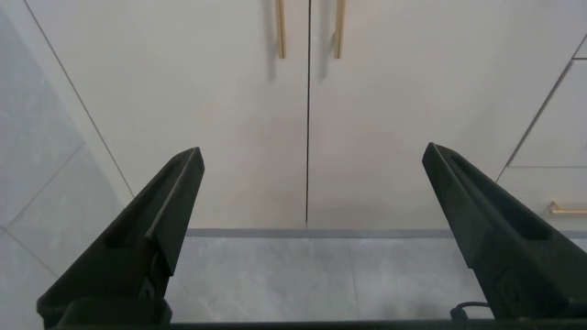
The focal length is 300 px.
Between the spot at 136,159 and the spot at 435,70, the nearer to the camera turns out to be the spot at 435,70.
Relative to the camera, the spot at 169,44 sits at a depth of 423 millimetres.
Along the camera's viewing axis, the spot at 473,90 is 477 millimetres out.
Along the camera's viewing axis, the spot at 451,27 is 411 millimetres out.
